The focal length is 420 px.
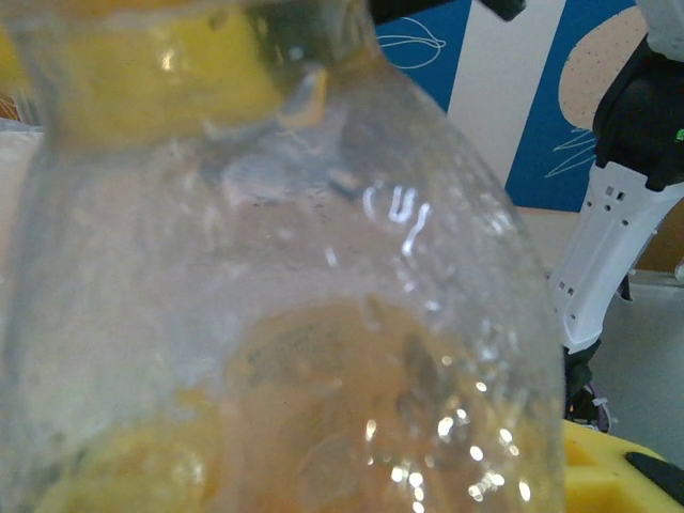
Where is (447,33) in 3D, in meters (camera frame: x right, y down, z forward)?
(0.145, -0.307, 0.577)

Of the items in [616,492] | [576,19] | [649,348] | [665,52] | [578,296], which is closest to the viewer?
[616,492]

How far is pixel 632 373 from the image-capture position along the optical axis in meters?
0.61

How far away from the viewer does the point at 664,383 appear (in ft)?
1.96

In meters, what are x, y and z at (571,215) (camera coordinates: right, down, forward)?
(0.407, -0.072, 0.744)

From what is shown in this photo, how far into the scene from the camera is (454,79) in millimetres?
615

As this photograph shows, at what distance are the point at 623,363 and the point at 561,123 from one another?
37.6cm

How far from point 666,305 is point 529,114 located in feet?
1.41

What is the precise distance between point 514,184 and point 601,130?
0.36 m

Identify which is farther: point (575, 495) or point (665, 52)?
point (665, 52)

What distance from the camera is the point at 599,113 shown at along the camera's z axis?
35.5 centimetres

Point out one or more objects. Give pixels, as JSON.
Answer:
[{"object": "orange-capped bottle", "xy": [290, 321]}]

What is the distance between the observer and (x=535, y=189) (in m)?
0.71

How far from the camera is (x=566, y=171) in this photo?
69.4 centimetres

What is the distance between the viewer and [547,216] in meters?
0.74

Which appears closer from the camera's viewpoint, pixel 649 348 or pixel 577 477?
pixel 577 477

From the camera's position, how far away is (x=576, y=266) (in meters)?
0.42

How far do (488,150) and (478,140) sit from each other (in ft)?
0.09
